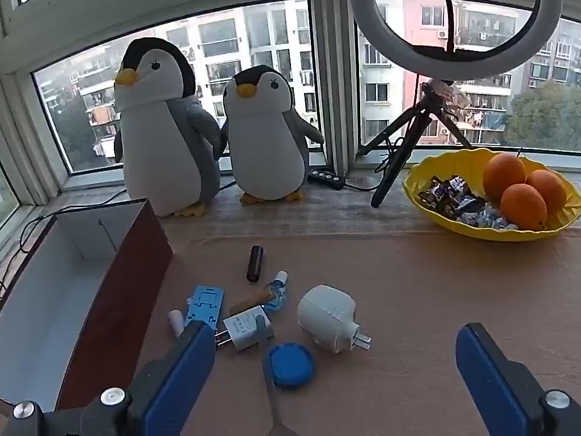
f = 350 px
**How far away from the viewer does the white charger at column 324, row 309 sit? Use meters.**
About 0.335 meters.

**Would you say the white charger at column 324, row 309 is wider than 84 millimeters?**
No.

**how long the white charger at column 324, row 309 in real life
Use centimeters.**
About 7.1 centimeters.

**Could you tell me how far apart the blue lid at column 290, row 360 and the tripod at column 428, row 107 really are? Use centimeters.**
About 39.0 centimeters.

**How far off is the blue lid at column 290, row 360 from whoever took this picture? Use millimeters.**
About 334 millimeters.

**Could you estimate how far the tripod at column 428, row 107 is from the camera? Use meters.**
About 0.479 meters.

